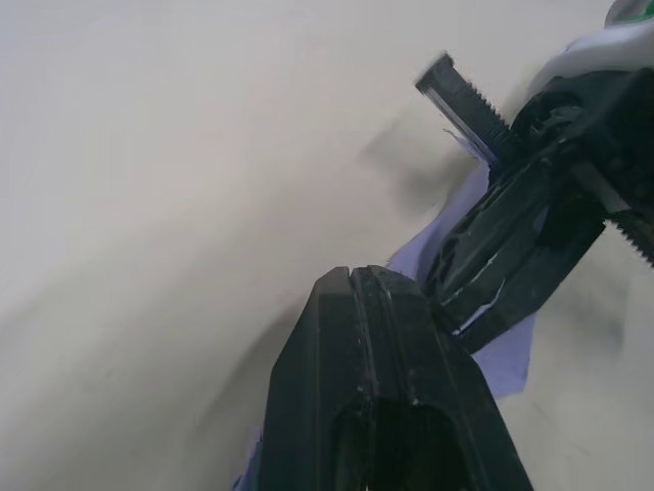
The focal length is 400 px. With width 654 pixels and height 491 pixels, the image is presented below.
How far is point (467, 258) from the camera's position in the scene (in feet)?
0.314

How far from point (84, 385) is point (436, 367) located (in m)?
0.081

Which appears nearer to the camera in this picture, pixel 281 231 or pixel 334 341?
pixel 334 341

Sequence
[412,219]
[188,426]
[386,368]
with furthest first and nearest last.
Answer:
[412,219], [188,426], [386,368]

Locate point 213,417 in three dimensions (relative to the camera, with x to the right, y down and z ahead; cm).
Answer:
(-2.7, 4.1, 9.4)

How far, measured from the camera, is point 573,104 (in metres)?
0.106

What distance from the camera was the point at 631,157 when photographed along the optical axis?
3.64 inches

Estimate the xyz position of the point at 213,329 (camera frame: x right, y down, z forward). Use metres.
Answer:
(-0.030, 0.022, 0.104)

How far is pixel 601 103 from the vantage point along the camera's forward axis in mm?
96

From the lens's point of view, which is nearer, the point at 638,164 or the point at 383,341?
the point at 383,341

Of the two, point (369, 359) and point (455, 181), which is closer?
point (369, 359)

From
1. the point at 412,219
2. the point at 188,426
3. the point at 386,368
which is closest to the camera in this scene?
the point at 386,368

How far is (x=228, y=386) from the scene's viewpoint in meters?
0.098

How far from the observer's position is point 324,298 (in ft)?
0.238

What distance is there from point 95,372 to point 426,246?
0.096m

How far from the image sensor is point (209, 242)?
0.379ft

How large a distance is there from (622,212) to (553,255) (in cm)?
2.0

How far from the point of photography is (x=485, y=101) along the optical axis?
0.116 m

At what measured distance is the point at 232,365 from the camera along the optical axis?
101 mm

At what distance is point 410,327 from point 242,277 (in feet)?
0.199

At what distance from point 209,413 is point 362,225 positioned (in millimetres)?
74

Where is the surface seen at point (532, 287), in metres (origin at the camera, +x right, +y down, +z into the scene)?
(0.050, 0.011, 0.097)

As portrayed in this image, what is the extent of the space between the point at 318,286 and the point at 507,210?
0.177 feet
